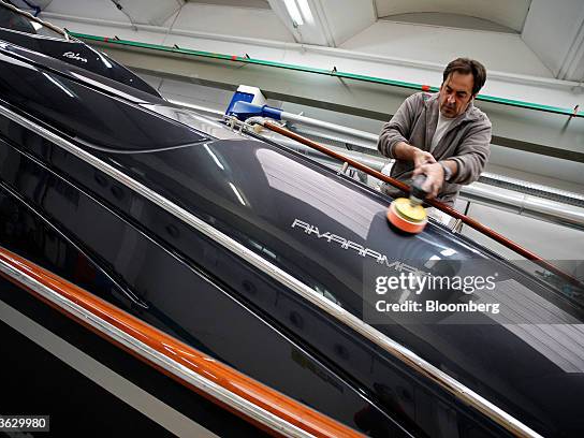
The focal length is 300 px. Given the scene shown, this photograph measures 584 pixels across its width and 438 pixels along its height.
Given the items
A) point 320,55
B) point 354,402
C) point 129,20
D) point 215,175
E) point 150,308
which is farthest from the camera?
point 129,20

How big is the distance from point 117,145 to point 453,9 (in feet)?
14.0

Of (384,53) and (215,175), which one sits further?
(384,53)

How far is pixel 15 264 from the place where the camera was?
67 centimetres

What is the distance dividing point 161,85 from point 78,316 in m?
5.14

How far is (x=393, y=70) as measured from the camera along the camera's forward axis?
3405 mm

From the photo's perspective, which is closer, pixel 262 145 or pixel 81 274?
pixel 81 274

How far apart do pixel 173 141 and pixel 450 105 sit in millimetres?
1130

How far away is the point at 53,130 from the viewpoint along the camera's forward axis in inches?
33.4

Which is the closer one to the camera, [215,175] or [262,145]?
[215,175]

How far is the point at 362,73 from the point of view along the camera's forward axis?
3.49 m

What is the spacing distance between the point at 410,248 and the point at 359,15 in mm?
3801

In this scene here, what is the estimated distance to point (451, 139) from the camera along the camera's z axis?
1284 mm

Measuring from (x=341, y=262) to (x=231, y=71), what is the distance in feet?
12.7

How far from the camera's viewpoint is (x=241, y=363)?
1.78 ft

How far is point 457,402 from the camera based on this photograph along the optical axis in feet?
1.52

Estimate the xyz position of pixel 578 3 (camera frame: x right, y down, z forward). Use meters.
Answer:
(2.23, -1.67, 2.23)

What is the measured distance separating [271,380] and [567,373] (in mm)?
495

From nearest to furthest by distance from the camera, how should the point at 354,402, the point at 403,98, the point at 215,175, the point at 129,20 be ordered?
the point at 354,402 < the point at 215,175 < the point at 403,98 < the point at 129,20

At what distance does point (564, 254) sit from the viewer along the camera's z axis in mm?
2678

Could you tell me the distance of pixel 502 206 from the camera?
242 cm

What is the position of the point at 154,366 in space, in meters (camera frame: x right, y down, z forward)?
(-0.24, 0.26, 0.54)

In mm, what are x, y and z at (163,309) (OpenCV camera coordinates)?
(-257, 183, 611)
